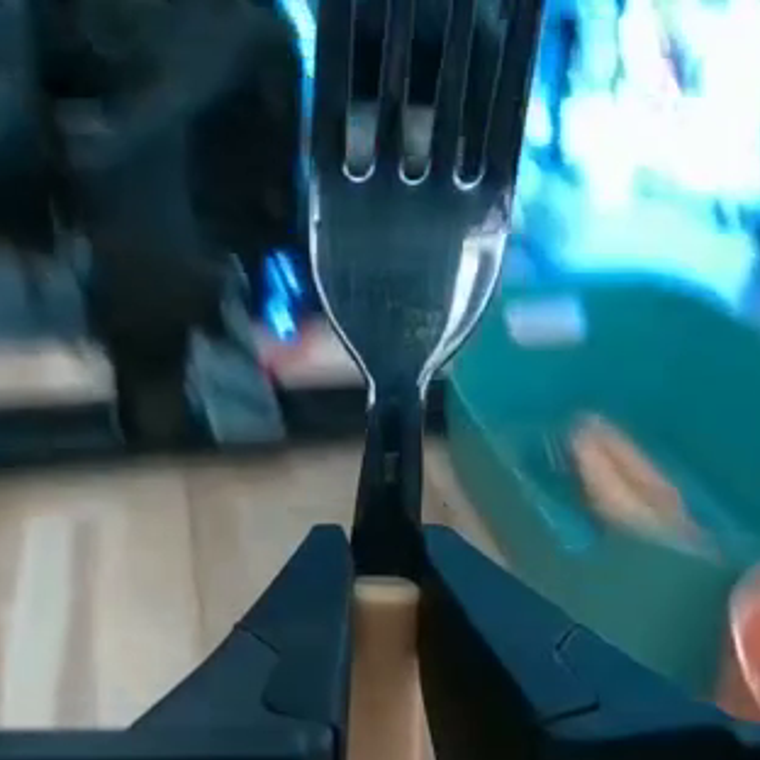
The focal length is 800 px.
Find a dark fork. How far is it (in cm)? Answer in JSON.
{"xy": [410, 218], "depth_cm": 9.7}
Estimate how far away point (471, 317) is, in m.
0.099
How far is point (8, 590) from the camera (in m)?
0.437
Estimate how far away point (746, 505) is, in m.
0.493
